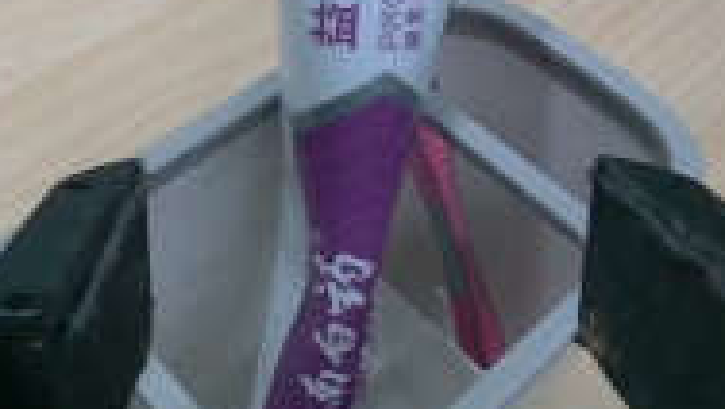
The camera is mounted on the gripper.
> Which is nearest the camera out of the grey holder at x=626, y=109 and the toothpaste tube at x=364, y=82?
the toothpaste tube
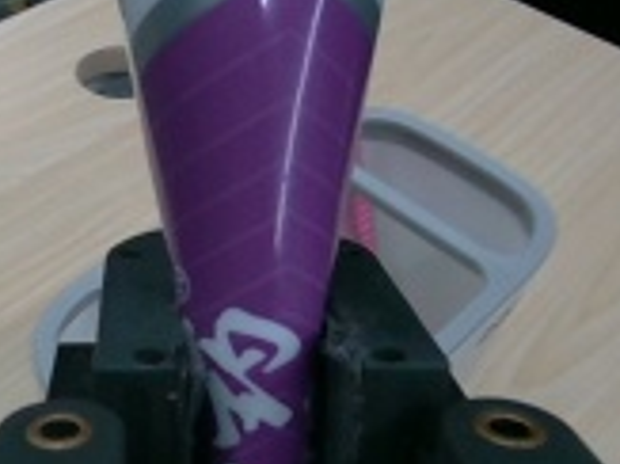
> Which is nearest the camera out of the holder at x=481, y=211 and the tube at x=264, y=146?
the tube
